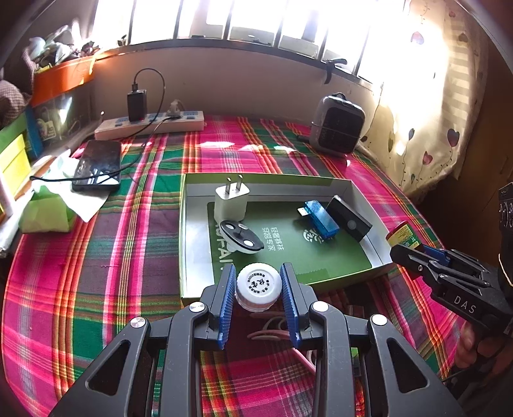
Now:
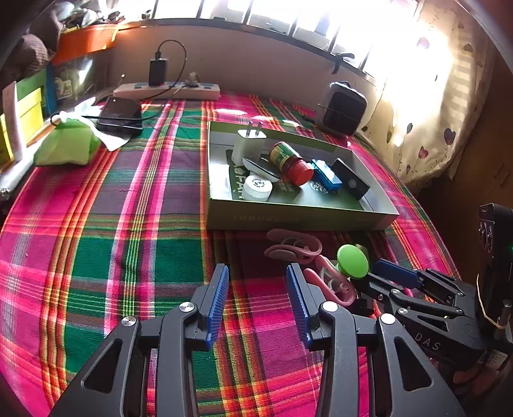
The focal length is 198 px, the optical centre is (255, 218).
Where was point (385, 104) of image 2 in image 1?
[383, 109]
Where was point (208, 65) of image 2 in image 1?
[192, 89]
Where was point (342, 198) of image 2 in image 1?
[341, 244]
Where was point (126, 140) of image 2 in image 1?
[104, 199]
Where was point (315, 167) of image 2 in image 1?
[308, 212]
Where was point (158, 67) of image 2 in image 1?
[136, 101]
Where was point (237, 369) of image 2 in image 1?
out of view
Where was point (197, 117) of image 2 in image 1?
[177, 160]
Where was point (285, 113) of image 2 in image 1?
[277, 135]
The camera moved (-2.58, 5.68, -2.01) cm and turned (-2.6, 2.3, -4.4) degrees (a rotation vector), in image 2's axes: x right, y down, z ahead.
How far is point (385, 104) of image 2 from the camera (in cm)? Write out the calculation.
Match in image 1: (383, 109)
Lens distortion: too large to triangulate
Depth ≈ 51.3 cm
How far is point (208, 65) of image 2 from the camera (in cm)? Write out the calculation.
Match in image 1: (192, 89)
Lens distortion: too large to triangulate
Depth ≈ 43.2 cm
